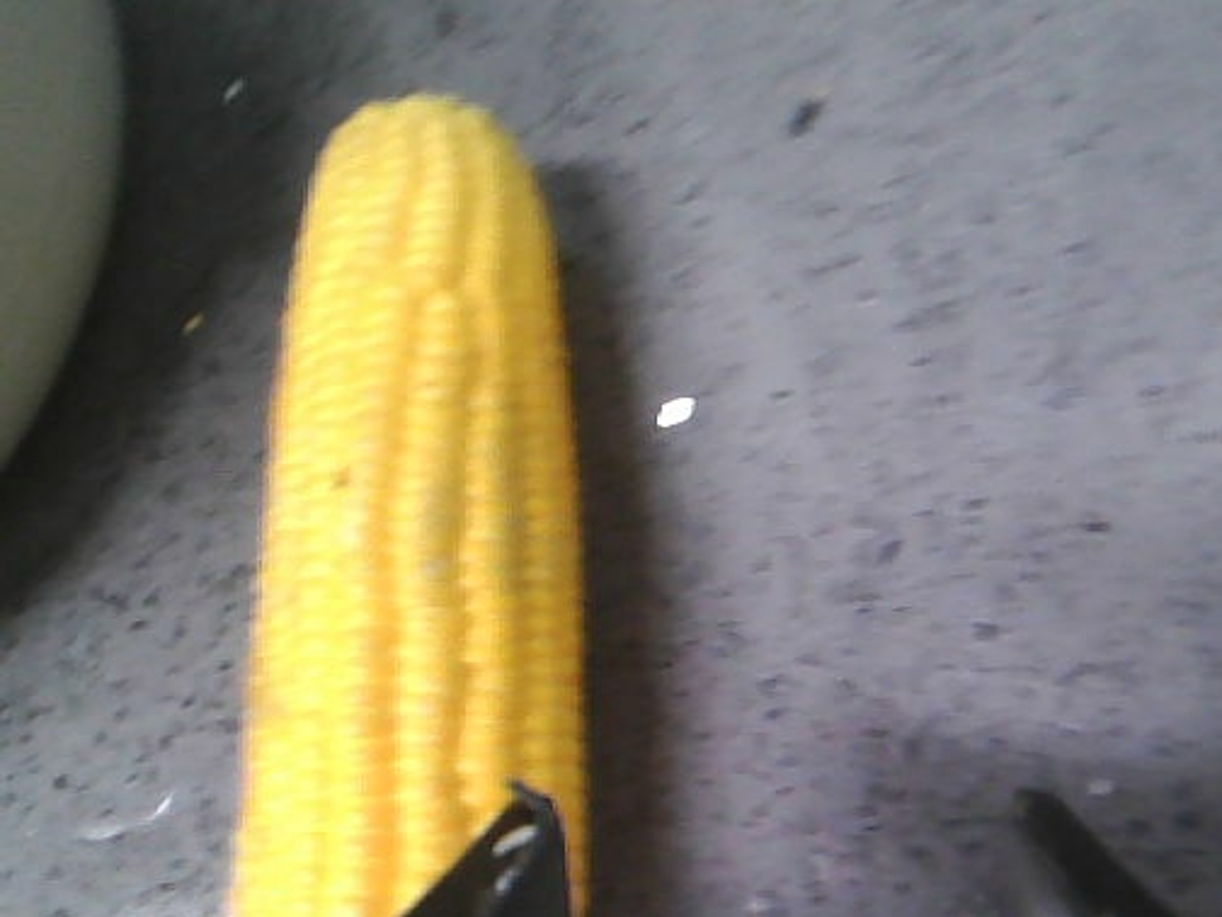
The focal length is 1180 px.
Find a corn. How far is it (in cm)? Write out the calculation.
Pixel: (418, 622)
Edges: (263, 559), (578, 559)
Size in the image = 578 − 263 = 315 px
Physical size ≈ 4.4 cm
Distance = focal length × physical size ÷ size in the image = 1180 × 4.4 ÷ 315 = 16.5 cm
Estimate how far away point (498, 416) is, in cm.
17.4
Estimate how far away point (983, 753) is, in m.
0.19
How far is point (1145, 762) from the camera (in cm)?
18.6
